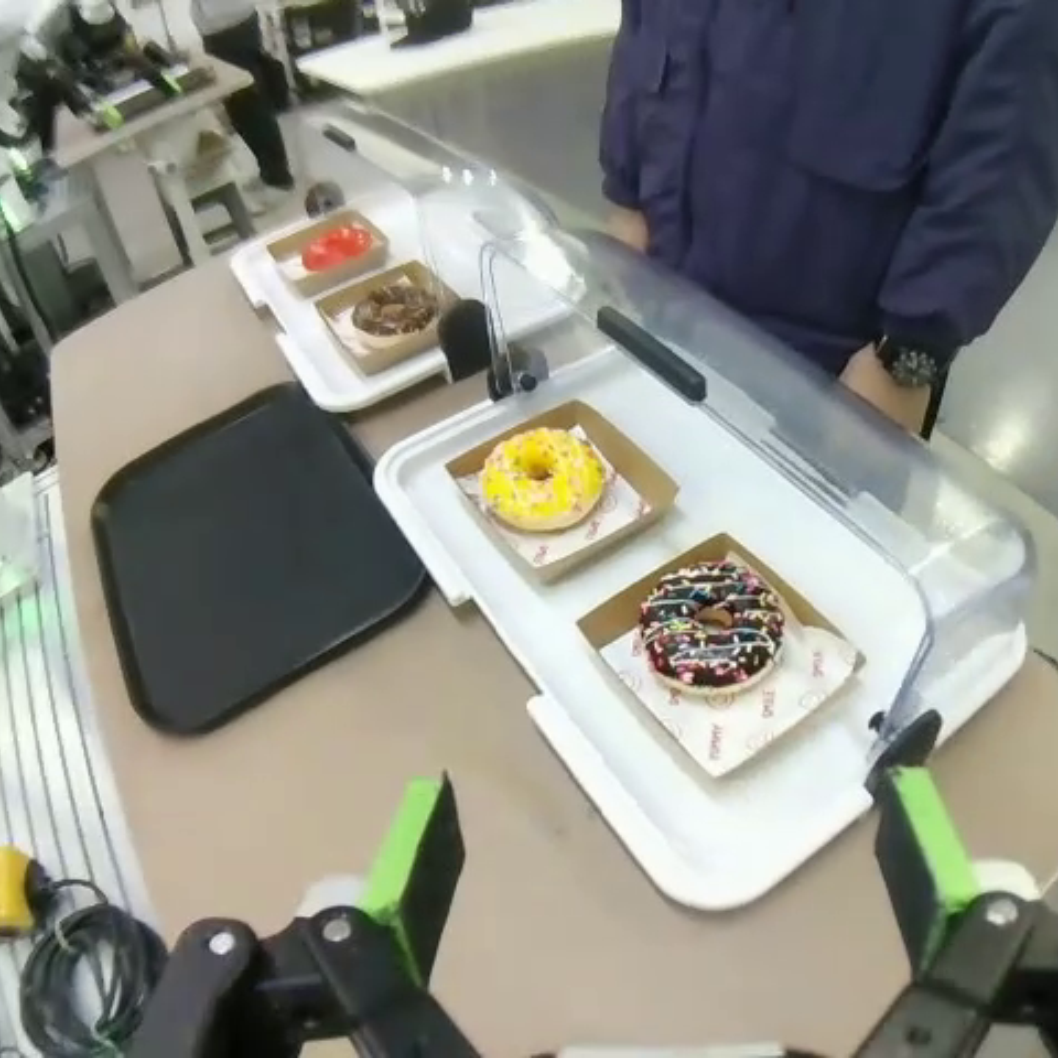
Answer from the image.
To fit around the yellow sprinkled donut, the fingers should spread 9.5 cm.
